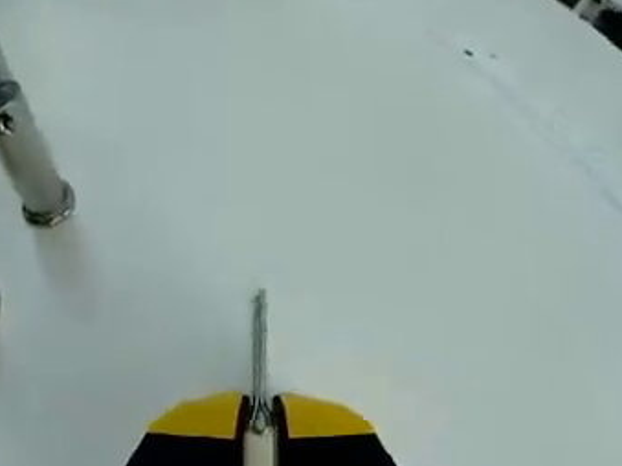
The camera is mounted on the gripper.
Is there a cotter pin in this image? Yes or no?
yes
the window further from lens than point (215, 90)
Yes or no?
I'd need a view that shows the window, and this one doesn't.
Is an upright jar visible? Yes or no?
no
